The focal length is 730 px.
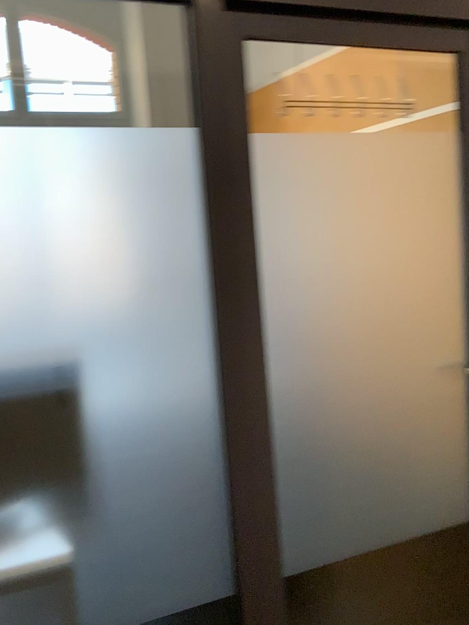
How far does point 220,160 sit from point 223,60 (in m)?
0.25

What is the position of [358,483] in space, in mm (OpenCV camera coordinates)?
(365, 507, 2177)

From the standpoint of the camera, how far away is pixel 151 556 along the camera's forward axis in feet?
6.01

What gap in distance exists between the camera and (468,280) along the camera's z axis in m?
2.35

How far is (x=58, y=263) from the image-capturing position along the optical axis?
1695 mm

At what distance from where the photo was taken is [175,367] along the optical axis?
1850mm

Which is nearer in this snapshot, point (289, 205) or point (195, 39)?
point (195, 39)

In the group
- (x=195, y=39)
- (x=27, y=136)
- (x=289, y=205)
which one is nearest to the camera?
(x=27, y=136)

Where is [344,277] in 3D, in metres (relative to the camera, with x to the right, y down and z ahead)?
(0.31, -0.10, 2.12)

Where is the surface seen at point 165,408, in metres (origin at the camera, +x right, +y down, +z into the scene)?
(-0.17, 0.24, 1.84)

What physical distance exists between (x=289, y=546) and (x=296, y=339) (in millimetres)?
588

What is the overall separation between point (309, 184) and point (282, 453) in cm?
75

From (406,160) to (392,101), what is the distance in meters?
2.06

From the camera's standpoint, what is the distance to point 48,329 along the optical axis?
66.4 inches

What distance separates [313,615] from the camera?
9.22 feet

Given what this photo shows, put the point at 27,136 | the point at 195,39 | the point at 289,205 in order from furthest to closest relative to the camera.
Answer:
the point at 289,205, the point at 195,39, the point at 27,136

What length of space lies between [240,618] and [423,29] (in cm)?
177

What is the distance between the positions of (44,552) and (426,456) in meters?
1.21

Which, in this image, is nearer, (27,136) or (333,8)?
(27,136)

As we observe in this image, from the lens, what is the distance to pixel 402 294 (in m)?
2.24

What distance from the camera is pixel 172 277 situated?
1.84 m

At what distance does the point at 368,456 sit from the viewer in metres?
2.19

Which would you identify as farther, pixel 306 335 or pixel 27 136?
pixel 306 335
